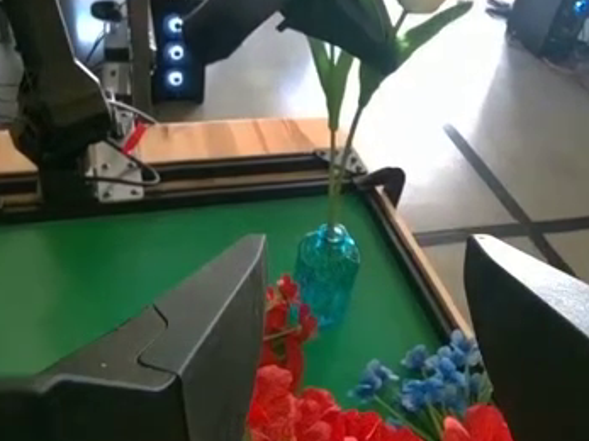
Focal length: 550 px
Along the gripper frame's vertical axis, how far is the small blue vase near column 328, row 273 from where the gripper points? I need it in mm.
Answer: 228 down
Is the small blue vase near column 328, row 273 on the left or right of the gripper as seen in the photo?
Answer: left
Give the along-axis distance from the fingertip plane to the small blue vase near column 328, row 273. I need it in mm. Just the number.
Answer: 371
